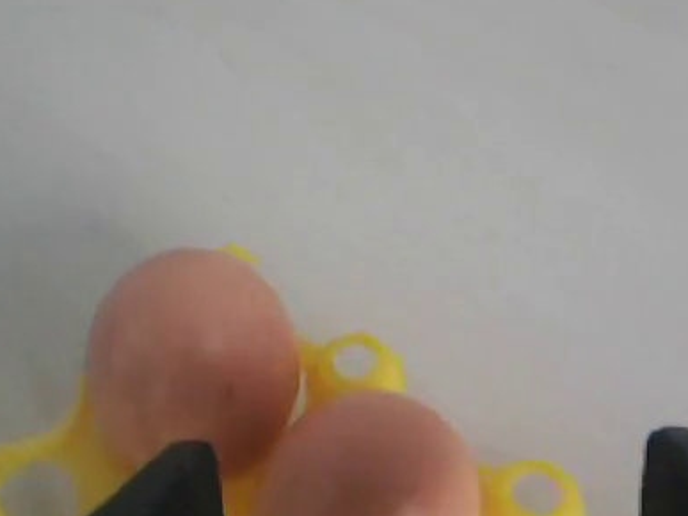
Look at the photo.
- the corner egg at (191, 360) depth from viewpoint: 17.0 cm.
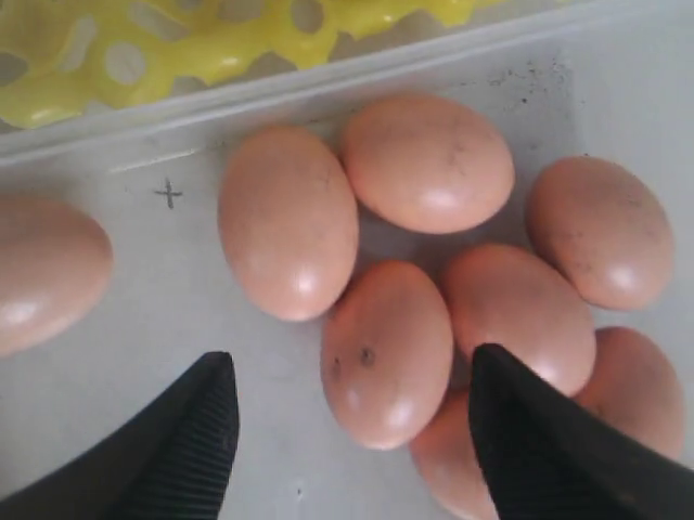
- the box floor at (163, 283) depth from viewpoint: 18.2 cm.
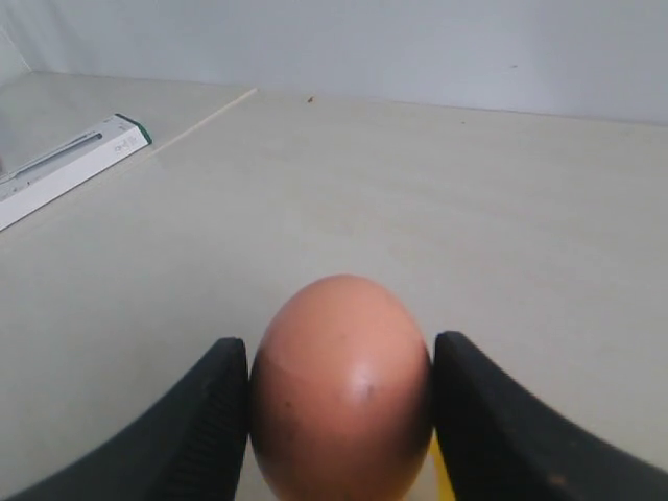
- the long white flat box at (63, 168) depth from viewpoint: 54.3 cm.
